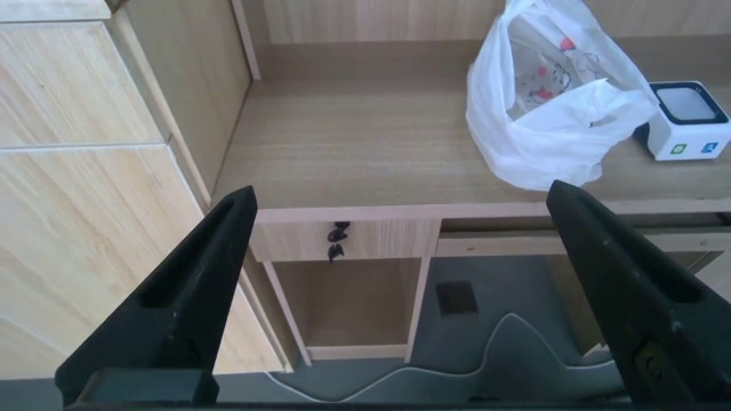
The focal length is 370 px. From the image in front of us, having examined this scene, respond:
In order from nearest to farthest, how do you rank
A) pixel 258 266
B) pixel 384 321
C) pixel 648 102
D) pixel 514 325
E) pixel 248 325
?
pixel 648 102 < pixel 258 266 < pixel 248 325 < pixel 384 321 < pixel 514 325

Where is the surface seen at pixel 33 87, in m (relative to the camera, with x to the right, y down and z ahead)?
(-0.314, -0.124, 0.354)

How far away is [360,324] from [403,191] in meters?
0.57

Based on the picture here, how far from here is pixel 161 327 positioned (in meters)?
0.08

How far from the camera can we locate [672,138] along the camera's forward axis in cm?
52.4

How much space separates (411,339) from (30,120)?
0.79 meters

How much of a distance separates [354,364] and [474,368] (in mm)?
326

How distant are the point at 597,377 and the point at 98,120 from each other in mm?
1215

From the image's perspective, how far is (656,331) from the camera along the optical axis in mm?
78

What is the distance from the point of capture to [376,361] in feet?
3.40

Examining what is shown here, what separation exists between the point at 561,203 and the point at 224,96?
53.9 centimetres

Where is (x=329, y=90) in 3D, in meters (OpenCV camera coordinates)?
(-0.062, -0.221, 0.659)

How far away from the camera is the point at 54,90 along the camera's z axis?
35.7 cm

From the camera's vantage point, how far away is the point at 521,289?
1.14 m

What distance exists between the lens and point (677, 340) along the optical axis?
2.84 inches

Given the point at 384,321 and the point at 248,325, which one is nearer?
the point at 248,325

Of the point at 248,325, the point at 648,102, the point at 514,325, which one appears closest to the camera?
the point at 648,102

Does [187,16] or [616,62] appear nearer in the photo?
[187,16]

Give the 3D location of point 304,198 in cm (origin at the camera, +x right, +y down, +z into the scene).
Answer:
(-8.1, -2.4, 50.5)

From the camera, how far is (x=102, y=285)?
2.021ft

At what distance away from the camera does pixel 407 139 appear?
57.8cm

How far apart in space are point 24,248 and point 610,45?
3.016 feet

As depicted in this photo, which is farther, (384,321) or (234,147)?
(384,321)
